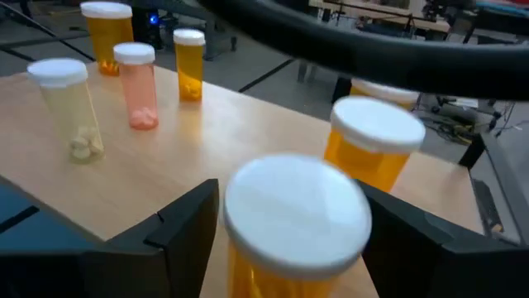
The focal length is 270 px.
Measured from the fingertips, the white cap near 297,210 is 3.7 centimeters away.
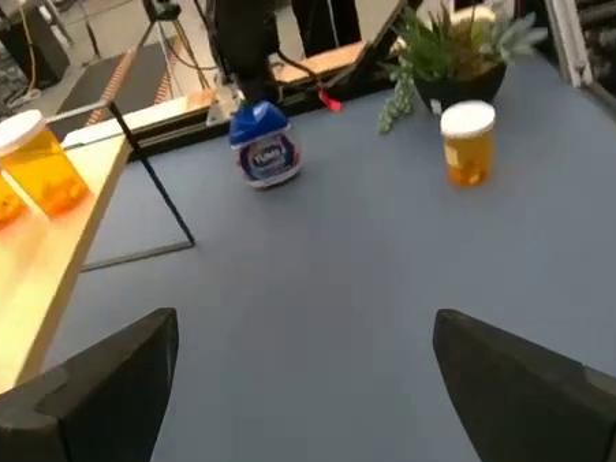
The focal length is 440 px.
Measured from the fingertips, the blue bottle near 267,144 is 40.1 centimeters away.
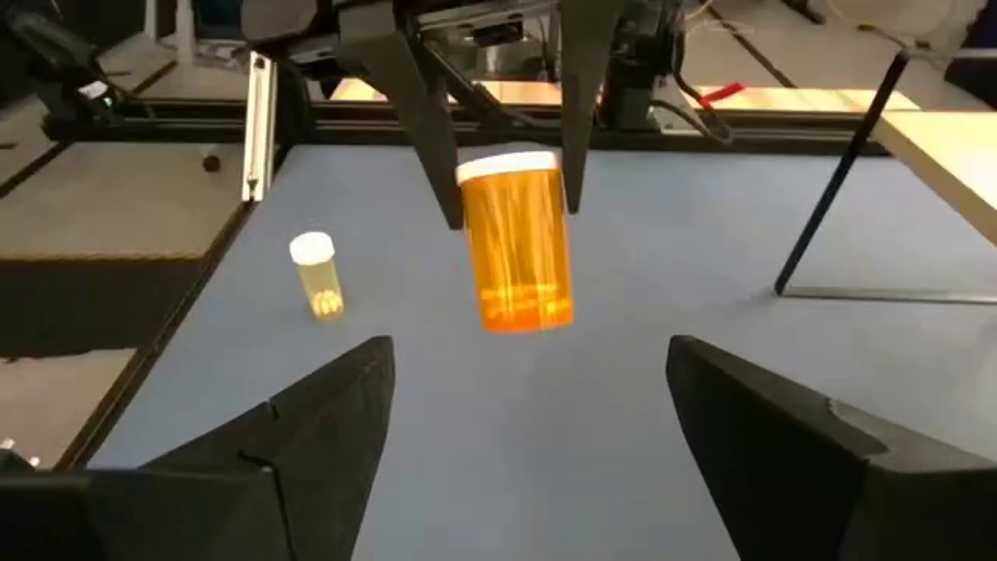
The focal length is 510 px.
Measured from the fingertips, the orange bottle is 8.7 centimeters away.
